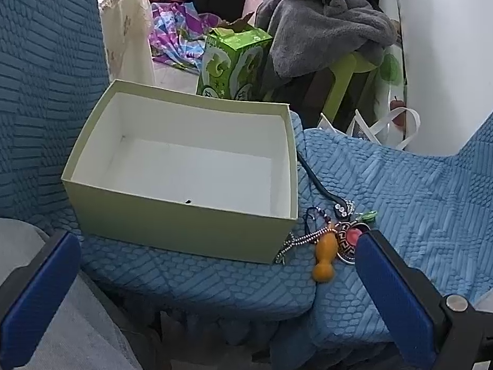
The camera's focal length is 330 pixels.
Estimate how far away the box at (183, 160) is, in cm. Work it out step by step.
Physical size ≈ 19.8 cm
Edges: (172, 249), (193, 94)
Size in the image = √((193 - 172)² + (249 - 94)²) = 156 px
Depth = focal length · physical size / size in the image = 330 · 19.8 / 156 = 41.9 cm
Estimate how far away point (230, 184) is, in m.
0.457
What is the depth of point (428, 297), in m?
0.067
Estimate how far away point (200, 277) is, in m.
0.356
